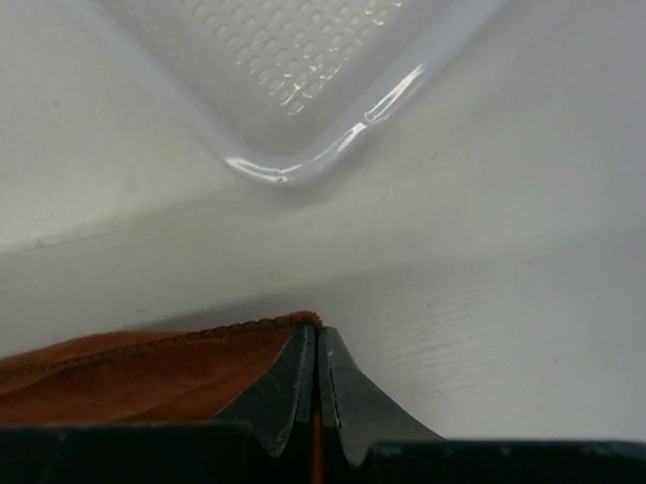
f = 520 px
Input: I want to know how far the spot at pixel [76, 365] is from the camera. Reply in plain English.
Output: The depth of the spot at pixel [76, 365] is 40.9 centimeters.
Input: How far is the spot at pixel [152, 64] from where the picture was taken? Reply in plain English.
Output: Seen from the camera, the spot at pixel [152, 64] lies at a depth of 24.2 centimeters.
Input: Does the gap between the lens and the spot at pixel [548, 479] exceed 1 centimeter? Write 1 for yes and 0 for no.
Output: 1
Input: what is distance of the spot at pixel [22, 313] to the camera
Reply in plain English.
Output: The spot at pixel [22, 313] has a depth from the camera of 34.9 centimeters.
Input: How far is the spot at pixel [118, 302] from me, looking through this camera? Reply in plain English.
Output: From where the picture was taken, the spot at pixel [118, 302] is about 34.9 centimeters away.
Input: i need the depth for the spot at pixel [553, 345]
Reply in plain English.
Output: The spot at pixel [553, 345] has a depth from the camera of 35.0 centimeters.
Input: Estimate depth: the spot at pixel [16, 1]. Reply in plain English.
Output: The spot at pixel [16, 1] appears at a camera distance of 33.8 centimeters.
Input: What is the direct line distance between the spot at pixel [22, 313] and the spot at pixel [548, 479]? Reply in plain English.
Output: The distance of the spot at pixel [22, 313] from the spot at pixel [548, 479] is about 38.9 centimeters.
